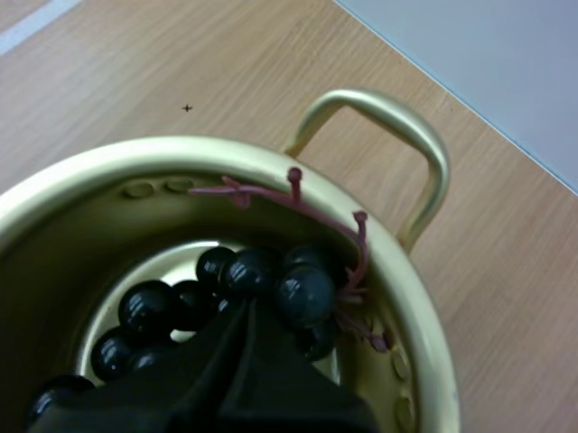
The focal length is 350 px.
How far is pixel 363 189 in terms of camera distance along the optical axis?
18.2 centimetres

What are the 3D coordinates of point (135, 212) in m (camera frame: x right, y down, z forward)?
(-0.056, -0.003, 0.126)

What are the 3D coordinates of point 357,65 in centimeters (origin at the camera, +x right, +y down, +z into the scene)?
(3.8, -8.8, 19.9)

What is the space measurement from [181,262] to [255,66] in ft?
0.38

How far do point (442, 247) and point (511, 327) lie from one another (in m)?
0.05

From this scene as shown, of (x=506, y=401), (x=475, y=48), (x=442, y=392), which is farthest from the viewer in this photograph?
(x=475, y=48)

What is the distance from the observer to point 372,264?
99 millimetres

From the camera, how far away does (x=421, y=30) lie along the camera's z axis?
205mm

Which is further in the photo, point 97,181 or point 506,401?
point 506,401

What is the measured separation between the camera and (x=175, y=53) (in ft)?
0.64

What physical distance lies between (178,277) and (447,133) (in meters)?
0.16

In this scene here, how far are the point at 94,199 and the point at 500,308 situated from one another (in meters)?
0.18

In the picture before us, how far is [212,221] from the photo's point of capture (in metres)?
0.14

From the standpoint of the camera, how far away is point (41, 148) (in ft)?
0.58

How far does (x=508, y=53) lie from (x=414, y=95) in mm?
67

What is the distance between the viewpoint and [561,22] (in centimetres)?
21.6

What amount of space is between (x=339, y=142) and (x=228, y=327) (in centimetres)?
12.7

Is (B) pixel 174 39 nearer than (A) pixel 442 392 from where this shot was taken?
No

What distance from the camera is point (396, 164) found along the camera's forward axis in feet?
0.61

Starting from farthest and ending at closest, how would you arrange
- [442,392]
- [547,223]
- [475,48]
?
1. [475,48]
2. [547,223]
3. [442,392]

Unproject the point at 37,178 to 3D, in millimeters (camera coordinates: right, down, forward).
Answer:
(-74, -12, 101)

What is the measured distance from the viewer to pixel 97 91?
185 millimetres
